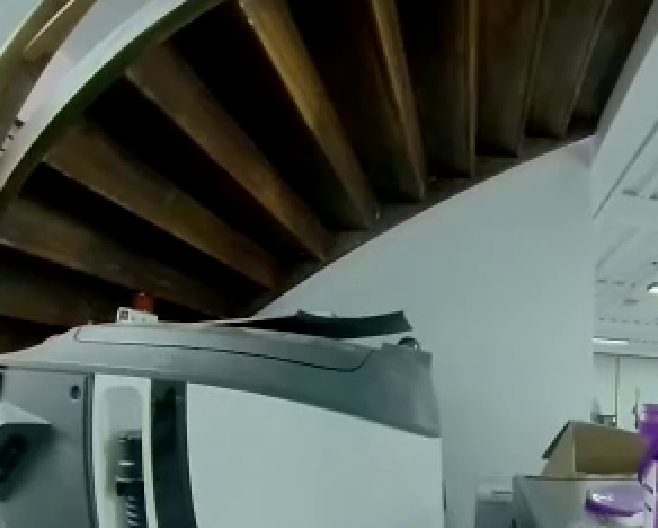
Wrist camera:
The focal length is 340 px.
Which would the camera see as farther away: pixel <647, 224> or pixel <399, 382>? Pixel <647, 224>
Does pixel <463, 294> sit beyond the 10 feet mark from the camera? No
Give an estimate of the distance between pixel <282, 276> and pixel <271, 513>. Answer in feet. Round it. 5 feet
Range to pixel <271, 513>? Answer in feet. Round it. 1 foot
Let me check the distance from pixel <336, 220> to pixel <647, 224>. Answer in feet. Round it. 8 feet
